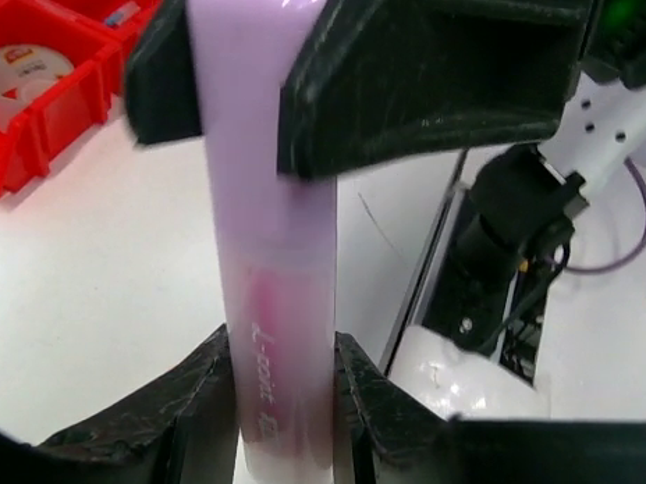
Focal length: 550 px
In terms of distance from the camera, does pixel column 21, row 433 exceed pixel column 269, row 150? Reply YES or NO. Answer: YES
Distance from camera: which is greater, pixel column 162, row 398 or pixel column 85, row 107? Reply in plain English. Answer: Pixel column 85, row 107, by depth.
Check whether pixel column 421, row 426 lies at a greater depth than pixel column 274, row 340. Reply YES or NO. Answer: NO
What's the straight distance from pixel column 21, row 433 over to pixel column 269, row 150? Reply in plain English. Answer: ~37.4 cm
